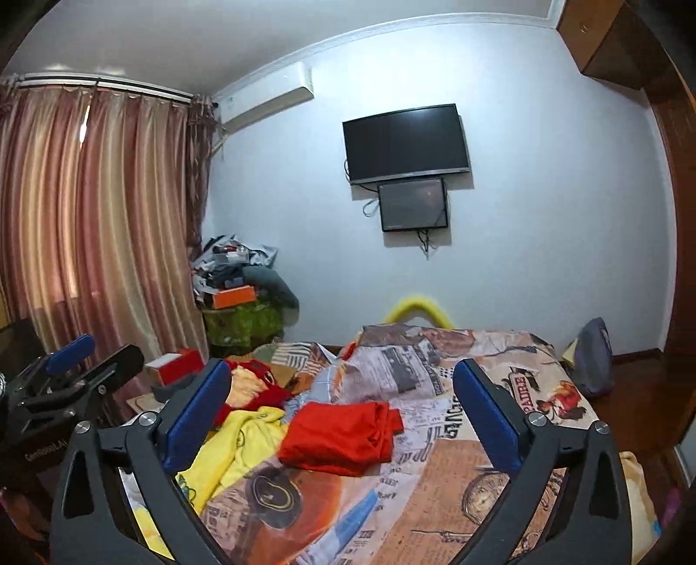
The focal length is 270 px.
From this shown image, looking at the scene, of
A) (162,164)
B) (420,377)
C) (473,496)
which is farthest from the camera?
(162,164)

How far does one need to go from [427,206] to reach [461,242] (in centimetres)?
28.9

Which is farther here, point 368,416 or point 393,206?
point 393,206

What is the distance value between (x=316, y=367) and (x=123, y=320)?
1.237m

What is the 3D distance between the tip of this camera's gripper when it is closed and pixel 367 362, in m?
0.665

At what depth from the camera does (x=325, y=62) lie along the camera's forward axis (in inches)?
55.90

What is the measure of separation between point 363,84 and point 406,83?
287 mm

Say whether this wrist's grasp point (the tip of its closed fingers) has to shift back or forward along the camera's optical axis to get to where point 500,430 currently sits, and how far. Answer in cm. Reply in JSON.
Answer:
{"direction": "back", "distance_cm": 5.9}

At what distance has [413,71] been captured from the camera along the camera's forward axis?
1233 mm

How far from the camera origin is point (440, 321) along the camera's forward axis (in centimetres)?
153.0

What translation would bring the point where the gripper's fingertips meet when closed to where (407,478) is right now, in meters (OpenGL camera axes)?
(0.121, -0.308, -0.253)

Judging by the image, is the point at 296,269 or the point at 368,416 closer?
the point at 368,416

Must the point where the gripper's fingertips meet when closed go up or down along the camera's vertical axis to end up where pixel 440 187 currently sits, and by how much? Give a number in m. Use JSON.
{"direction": "up", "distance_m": 0.587}

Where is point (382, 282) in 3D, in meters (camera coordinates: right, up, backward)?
(0.260, 0.034, -1.649)

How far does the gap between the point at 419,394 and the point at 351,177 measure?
1.266 meters

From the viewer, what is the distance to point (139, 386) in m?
1.153

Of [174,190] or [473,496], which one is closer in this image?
[473,496]

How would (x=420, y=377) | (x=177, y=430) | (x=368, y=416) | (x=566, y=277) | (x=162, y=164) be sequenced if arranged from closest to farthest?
(x=177, y=430), (x=368, y=416), (x=420, y=377), (x=566, y=277), (x=162, y=164)

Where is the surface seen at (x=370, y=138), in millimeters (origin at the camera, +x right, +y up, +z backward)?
(180, 883, -1398)

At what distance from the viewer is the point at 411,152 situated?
4.369 ft

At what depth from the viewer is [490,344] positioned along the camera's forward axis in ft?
2.578

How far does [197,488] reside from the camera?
0.339 metres

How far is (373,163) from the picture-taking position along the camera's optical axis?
143.0 centimetres

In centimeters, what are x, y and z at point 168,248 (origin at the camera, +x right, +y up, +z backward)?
(-119.8, 27.5, -158.1)

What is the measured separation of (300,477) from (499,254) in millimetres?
1451

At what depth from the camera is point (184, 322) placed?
5.313 ft

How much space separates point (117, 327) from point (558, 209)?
2.686 m
